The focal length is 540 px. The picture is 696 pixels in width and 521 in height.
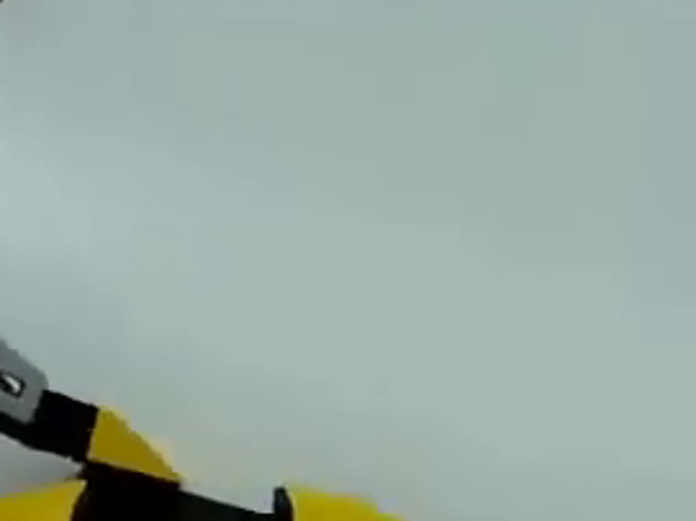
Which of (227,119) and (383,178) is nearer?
(383,178)

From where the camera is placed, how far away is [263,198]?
0.955ft

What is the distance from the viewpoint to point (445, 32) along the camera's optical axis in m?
0.341

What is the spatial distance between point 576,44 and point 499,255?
167mm

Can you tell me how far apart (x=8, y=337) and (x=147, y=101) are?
0.204m

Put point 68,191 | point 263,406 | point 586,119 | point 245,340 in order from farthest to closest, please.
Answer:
point 68,191 → point 586,119 → point 245,340 → point 263,406

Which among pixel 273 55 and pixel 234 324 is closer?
pixel 234 324

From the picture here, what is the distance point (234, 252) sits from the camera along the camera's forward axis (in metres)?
0.273

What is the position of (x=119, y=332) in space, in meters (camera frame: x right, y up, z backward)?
(-0.115, -0.038, -0.259)

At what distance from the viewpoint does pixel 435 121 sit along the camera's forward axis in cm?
29.7

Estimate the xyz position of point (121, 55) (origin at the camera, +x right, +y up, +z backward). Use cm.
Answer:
(-19.3, 18.5, -42.7)

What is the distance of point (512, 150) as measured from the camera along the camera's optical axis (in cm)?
27.5

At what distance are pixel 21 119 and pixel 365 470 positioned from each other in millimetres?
422

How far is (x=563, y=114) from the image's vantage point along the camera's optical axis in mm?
280

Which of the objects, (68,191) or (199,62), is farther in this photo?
(199,62)

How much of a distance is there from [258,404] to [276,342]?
30mm

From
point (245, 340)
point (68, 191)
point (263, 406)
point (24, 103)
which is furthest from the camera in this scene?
point (24, 103)

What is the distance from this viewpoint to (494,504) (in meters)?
0.184

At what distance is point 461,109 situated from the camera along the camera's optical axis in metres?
0.297

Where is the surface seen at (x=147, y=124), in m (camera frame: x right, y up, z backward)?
(-0.139, 0.097, -0.356)

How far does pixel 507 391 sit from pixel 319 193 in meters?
0.140

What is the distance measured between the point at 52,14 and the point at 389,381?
61.4 centimetres

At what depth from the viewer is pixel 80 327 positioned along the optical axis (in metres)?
0.265
